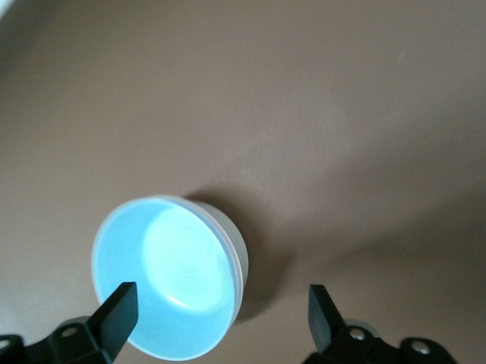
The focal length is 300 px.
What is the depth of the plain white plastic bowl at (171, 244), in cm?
23.6
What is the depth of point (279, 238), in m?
0.244
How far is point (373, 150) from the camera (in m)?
0.213
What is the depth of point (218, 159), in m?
0.258
